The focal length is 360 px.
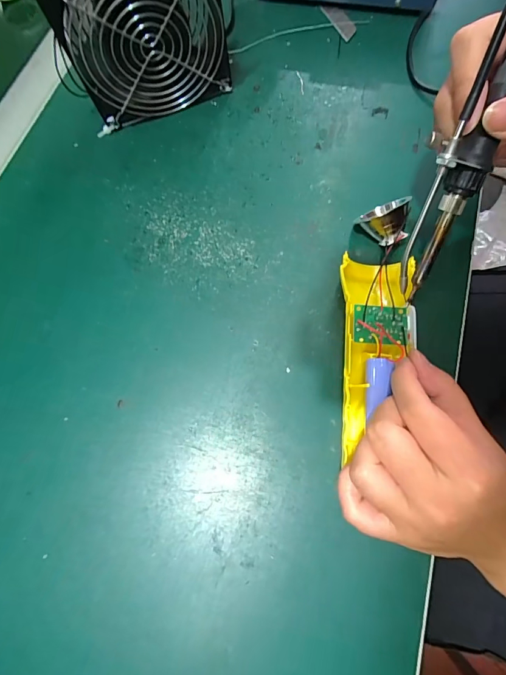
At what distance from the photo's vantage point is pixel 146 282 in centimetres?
28.3

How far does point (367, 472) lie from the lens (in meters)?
0.188

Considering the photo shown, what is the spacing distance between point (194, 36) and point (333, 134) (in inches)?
5.30

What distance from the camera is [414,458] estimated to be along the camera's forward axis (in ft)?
0.592

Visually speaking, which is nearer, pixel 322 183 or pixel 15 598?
pixel 15 598

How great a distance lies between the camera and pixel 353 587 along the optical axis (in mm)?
228

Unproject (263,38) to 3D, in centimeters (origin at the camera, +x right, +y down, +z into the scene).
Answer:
(1.0, -29.4, 33.1)

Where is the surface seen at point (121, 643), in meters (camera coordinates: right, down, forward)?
(-0.075, 0.175, 0.231)

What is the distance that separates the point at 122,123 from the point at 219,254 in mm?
157

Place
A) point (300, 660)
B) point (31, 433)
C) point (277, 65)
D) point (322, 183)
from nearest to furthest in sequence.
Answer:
1. point (300, 660)
2. point (31, 433)
3. point (322, 183)
4. point (277, 65)

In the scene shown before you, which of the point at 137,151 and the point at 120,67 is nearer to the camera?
the point at 120,67

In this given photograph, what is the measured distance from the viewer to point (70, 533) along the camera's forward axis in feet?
0.805

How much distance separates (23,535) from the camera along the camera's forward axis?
9.76 inches

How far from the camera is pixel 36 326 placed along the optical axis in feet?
0.916

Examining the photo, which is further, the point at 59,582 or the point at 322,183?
the point at 322,183

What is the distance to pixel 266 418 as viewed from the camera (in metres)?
0.254

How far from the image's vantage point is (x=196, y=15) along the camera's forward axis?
0.251m

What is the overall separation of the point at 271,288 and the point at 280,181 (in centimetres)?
9.7

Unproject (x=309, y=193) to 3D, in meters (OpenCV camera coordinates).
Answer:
(0.048, -0.121, 0.291)

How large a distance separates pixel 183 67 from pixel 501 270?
44.6 cm

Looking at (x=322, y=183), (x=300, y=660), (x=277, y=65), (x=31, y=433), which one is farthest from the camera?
(x=277, y=65)

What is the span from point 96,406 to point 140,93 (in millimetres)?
254

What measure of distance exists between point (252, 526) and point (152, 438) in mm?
85
